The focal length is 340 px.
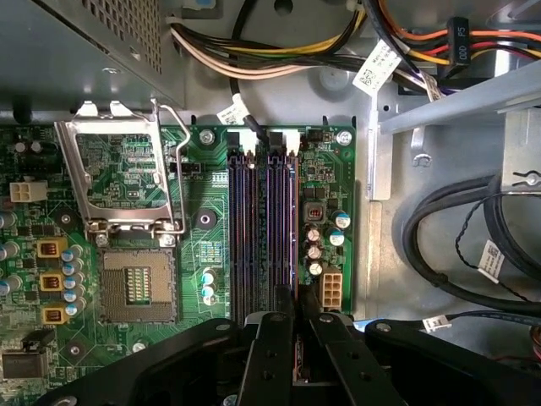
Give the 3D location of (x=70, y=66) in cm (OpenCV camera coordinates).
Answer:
(-6.2, -4.3, 10.2)

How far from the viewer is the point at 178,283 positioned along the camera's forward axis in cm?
18.4

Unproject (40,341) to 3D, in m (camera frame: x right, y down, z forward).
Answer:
(-0.127, 0.074, 0.182)

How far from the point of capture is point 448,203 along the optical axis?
18.5 centimetres

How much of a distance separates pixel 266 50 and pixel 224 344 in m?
0.141

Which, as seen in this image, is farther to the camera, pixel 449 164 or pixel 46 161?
pixel 449 164

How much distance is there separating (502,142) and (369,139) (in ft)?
0.209

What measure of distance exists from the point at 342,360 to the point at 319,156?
11.3 centimetres

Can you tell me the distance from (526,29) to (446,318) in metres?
0.156

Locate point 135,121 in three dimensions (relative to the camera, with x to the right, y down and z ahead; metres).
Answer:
(-0.061, -0.038, 0.149)

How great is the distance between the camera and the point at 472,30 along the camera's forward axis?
15.4 cm

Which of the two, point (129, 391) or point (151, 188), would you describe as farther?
point (151, 188)

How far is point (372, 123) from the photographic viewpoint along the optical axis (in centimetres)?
18.4

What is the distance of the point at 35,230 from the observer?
0.178 metres

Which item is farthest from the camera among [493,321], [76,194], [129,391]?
[493,321]

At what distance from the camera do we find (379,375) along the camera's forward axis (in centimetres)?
8.0

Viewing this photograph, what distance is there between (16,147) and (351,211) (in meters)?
0.172

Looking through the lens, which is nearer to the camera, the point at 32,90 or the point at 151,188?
the point at 32,90

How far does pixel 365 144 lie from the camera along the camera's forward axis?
186 mm

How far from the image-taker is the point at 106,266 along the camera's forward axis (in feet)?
0.588

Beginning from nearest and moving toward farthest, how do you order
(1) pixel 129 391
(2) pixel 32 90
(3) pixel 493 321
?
(1) pixel 129 391 → (2) pixel 32 90 → (3) pixel 493 321

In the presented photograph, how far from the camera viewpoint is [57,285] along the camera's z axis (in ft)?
0.578
